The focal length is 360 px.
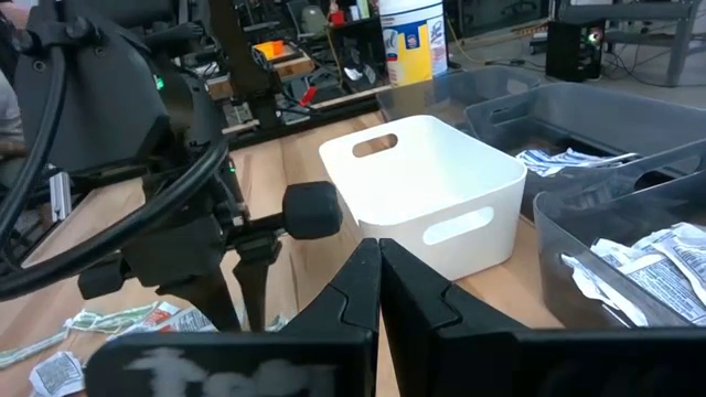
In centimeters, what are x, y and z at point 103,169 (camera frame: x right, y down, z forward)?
(-11.8, -1.3, 16.8)

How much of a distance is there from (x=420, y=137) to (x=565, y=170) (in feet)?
0.576

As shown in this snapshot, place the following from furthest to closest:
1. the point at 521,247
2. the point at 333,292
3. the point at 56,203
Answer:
the point at 56,203
the point at 521,247
the point at 333,292

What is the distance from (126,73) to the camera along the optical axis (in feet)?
0.526

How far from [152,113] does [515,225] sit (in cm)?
26.0

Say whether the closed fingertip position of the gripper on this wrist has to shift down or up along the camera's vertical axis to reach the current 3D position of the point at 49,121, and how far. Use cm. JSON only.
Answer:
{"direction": "up", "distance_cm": 5.0}

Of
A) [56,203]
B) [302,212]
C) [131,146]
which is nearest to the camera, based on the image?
[131,146]

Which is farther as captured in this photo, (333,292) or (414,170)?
(414,170)

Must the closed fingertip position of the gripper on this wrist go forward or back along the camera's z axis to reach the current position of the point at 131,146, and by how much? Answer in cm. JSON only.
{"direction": "forward", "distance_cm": 5.5}

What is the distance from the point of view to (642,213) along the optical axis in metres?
0.276

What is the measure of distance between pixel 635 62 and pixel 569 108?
13.085 ft

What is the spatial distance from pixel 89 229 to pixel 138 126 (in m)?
0.470

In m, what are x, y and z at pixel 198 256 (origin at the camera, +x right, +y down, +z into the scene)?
(-0.085, 0.034, 0.198)

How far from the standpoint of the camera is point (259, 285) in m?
0.264

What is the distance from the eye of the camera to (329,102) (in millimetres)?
813

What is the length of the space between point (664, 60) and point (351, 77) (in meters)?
2.903

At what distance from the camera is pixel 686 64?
3.093 meters

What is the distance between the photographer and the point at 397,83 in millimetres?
641

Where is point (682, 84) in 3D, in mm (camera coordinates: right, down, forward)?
(2632, -885, 2817)

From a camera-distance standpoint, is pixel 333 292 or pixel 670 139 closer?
pixel 333 292

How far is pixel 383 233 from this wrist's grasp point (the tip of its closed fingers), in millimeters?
139

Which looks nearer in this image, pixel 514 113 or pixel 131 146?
pixel 131 146

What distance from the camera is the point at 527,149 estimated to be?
0.443m

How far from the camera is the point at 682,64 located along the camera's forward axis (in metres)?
2.832

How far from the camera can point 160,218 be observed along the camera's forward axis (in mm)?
151

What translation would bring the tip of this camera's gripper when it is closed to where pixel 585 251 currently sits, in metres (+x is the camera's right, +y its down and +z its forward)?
(0.114, 0.011, 0.079)

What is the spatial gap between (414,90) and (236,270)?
435 mm
